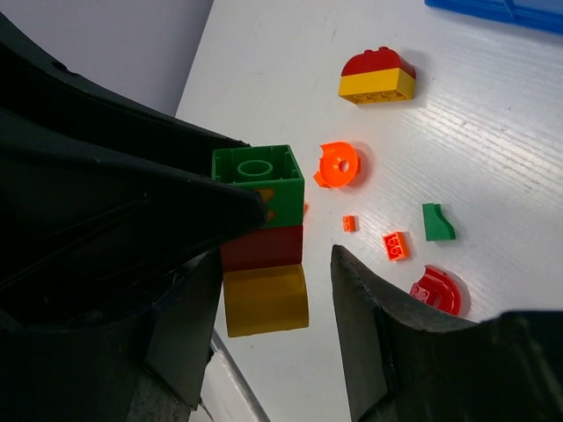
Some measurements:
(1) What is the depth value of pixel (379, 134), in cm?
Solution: 34 cm
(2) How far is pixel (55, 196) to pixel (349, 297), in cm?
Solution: 9 cm
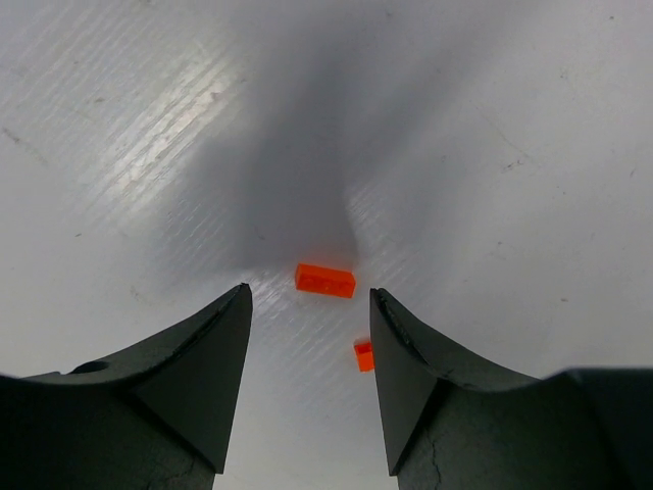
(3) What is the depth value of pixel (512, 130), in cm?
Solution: 16 cm
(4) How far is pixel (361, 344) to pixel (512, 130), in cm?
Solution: 11 cm
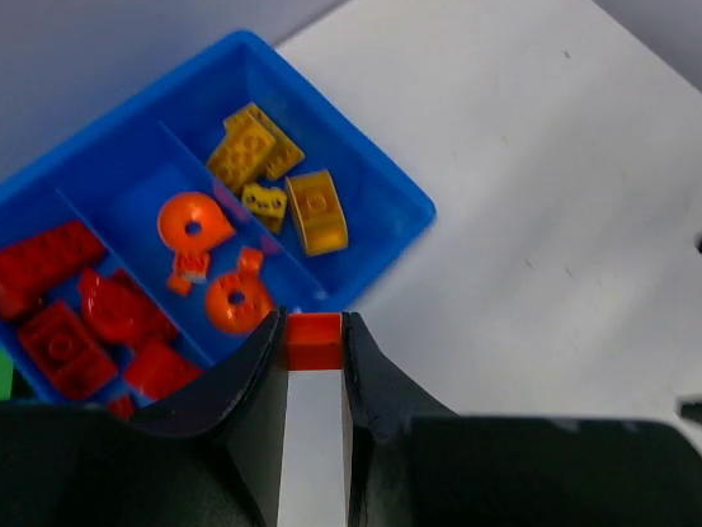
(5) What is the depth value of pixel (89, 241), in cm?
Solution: 35 cm
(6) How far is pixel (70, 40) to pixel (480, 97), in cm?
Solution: 34 cm
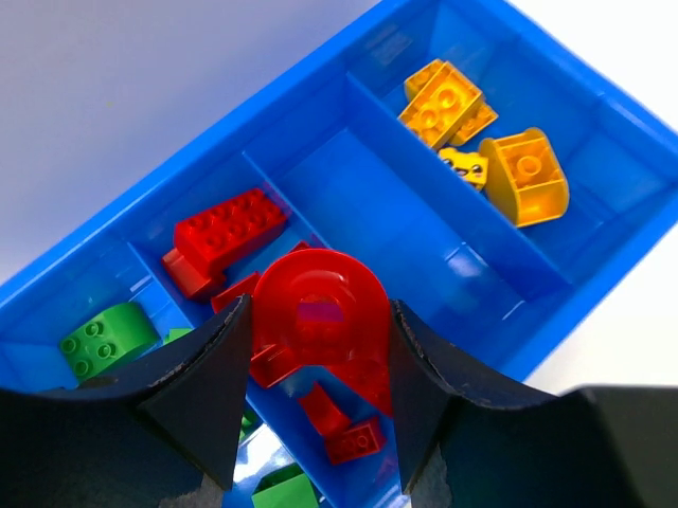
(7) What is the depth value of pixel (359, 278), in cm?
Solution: 14 cm
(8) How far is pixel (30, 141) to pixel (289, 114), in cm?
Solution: 14 cm
